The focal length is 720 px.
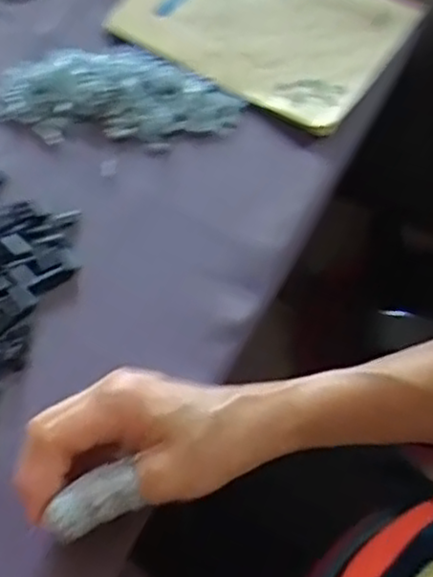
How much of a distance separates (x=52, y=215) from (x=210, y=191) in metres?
0.111

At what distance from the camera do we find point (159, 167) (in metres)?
0.500

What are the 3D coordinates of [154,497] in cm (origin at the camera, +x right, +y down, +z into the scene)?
(-2.9, 9.6, 34.4)

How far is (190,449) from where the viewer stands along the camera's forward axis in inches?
13.67

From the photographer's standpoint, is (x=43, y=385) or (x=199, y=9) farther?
(x=199, y=9)

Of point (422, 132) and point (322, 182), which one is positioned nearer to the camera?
point (322, 182)

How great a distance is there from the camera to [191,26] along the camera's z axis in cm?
55.4

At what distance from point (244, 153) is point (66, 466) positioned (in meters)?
0.260

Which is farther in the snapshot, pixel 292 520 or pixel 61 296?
pixel 292 520

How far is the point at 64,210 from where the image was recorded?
474 millimetres

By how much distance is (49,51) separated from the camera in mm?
558

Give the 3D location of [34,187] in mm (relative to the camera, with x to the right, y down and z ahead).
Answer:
(-126, -70, 483)

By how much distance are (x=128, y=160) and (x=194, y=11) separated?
0.484 feet

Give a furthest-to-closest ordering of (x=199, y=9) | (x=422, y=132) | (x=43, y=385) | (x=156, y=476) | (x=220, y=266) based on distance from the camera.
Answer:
1. (x=422, y=132)
2. (x=199, y=9)
3. (x=220, y=266)
4. (x=43, y=385)
5. (x=156, y=476)

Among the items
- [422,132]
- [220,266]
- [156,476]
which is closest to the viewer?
[156,476]

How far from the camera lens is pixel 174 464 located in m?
0.346

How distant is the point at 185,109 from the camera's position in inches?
20.40

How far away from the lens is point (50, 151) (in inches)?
19.72

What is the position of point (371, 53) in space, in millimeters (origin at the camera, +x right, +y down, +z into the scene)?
(118, -179, 539)

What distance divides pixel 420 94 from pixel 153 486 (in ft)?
1.378

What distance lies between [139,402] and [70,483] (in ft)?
0.163

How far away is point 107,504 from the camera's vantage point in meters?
0.342

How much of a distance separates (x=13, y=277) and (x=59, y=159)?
100 mm
